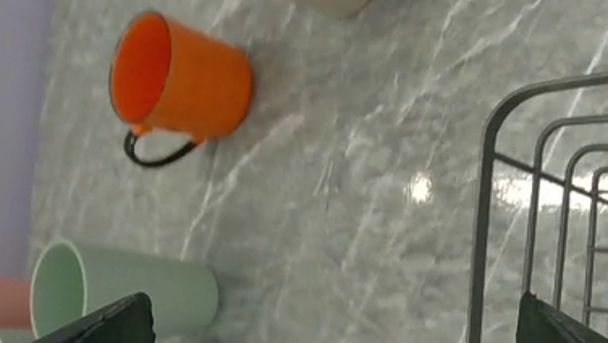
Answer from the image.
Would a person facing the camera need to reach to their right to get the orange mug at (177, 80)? yes
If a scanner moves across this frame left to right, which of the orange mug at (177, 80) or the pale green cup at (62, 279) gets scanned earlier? the pale green cup
